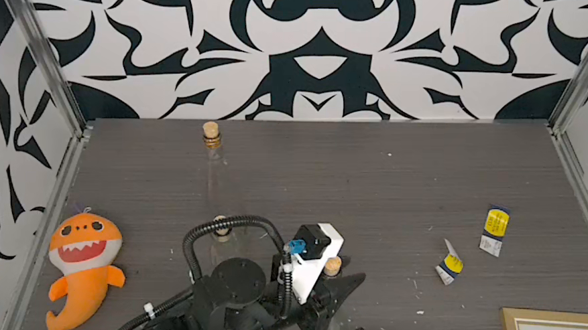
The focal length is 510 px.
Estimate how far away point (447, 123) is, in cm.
125.9
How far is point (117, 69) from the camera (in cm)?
114.1
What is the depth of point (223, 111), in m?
1.243
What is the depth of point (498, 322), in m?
0.919
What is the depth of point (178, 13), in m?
1.045
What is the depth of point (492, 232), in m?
1.044
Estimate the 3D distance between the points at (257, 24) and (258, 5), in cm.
4.3
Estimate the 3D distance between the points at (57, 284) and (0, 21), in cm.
52.3
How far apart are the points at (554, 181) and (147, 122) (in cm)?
97.1
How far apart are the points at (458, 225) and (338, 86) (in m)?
0.419
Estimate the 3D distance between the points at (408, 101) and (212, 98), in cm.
47.1
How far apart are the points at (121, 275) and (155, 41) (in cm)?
50.1
